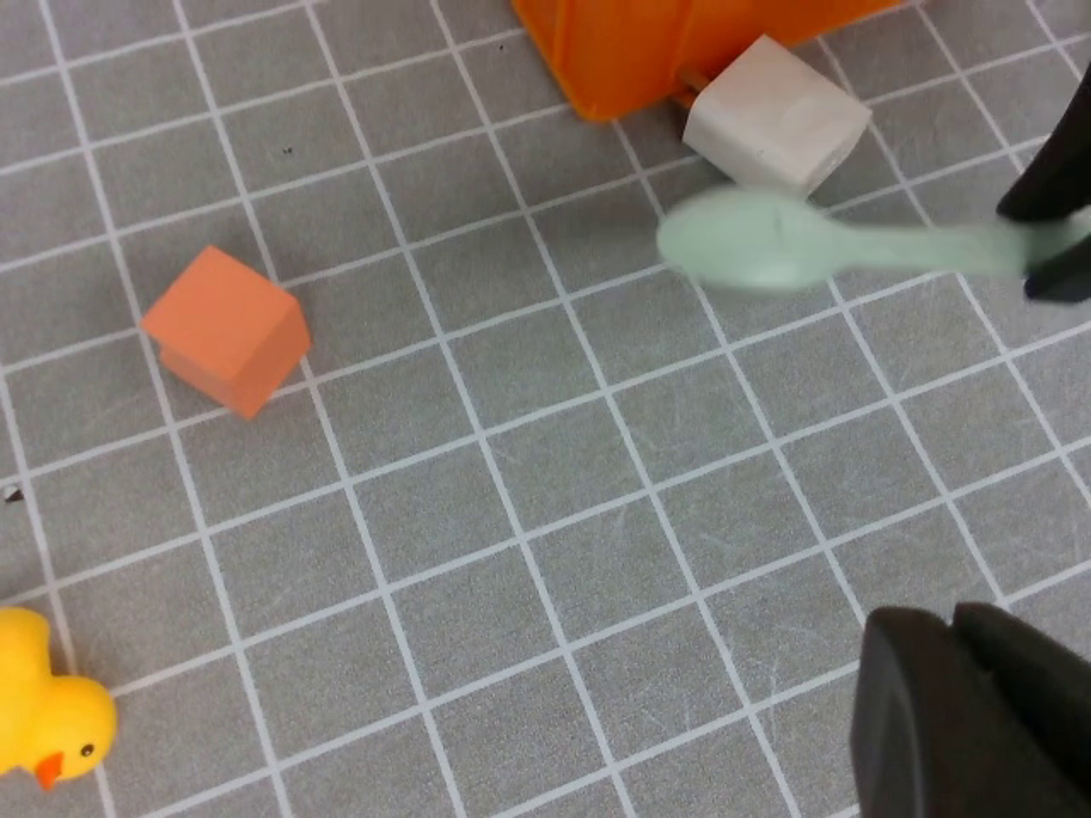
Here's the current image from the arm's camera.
Prompt: On the image's horizontal axis, does the white block at (776, 116) fall left or right of the yellow duck?
Response: right

Prompt: Is the white block at (776, 116) too wide for fingers limited to a 9.2 centimeters opening? Return a boolean.
Response: false

Prompt: Answer up or down. In the frame, which way is the white block at (776, 116) from the yellow duck?
Response: up

